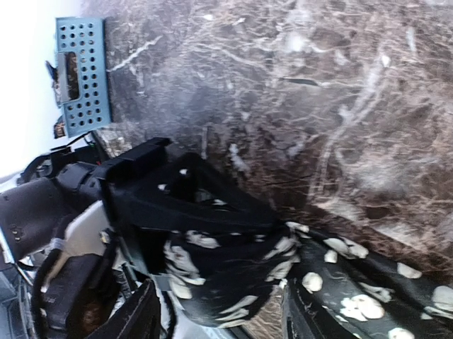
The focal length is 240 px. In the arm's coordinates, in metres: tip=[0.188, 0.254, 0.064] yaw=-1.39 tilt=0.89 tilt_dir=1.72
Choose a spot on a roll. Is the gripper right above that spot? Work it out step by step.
Roll: pixel (233, 271)
Going straight down, the gripper lands at: (301, 236)
Offset right in the picture ≈ -0.002 m
Offset up in the picture ≈ 0.004 m
Picture right, in the arm's axes = (cos(yaw), sin(yaw)) = (cos(-1.39), sin(-1.39)) = (0.180, -0.984)
Picture up, in the arm's axes = (-sin(yaw), cos(yaw)) = (0.984, 0.180)
Move = offset right * picture right + offset up * picture up = -0.002 * (0.180, -0.984) + 0.004 * (0.984, 0.180) = (0.004, 0.003) m
New position = tip + move = (0.188, 0.254) + (0.004, 0.003) = (0.192, 0.257) m
Distance to move = sqrt(0.004^2 + 0.003^2) = 0.005 m
Lined up (within 0.02 m)? 0.005 < 0.02, so yes
